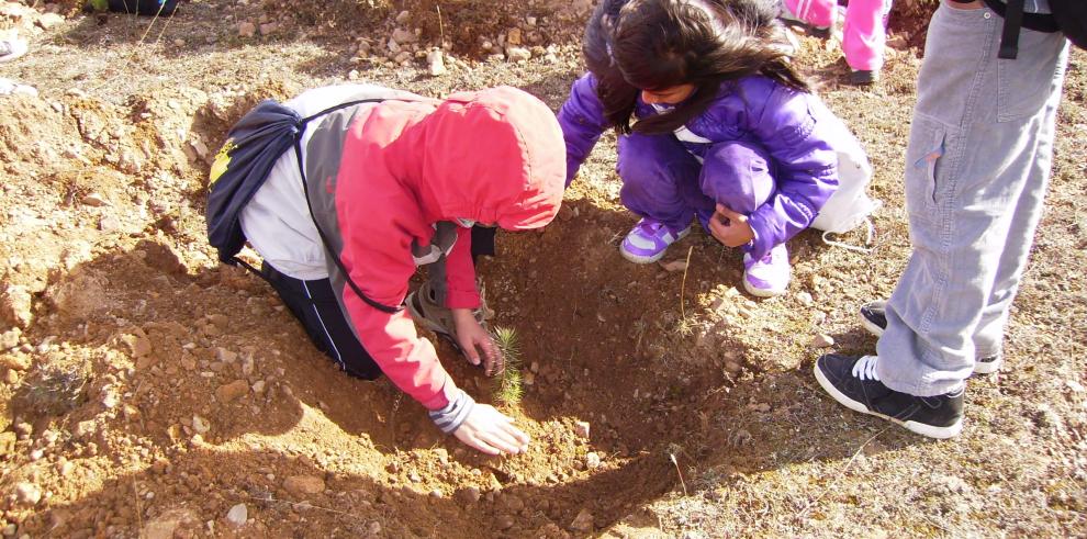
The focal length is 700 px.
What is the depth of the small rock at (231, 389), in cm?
223.0
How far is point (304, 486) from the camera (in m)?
2.078
